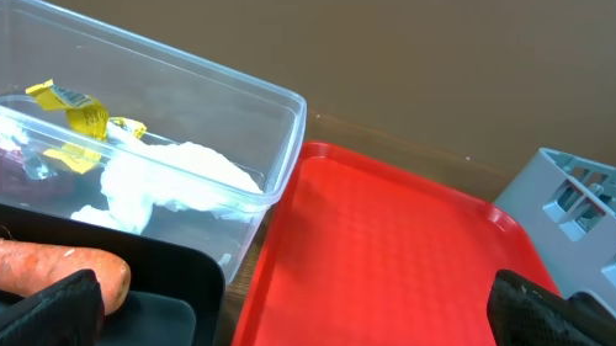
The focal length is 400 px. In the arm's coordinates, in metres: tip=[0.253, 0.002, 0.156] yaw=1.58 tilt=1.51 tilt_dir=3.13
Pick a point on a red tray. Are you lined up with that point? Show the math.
Red tray: pixel (387, 250)
Going straight down, the gripper lands: below the picture
Offset right in the picture ≈ 0.150 m
Offset up in the picture ≈ 0.226 m
Picture right, in the arm's axes = (cos(yaw), sin(yaw)) = (cos(1.58), sin(1.58)) = (-0.009, 1.000)
Picture up, in the arm's axes = (-sin(yaw), cos(yaw)) = (-1.000, -0.009)
Move = offset right × picture right + offset up × picture up = 0.150 × (-0.009, 1.000) + 0.226 × (-1.000, -0.009) = (-0.227, 0.148) m
New position = tip + move = (0.253, 0.002) + (-0.227, 0.148) = (0.026, 0.150) m
Distance to move = √((-0.227)² + 0.148²) = 0.271 m
Lined up (within 0.02 m)? 0.271 ≥ 0.02, so no
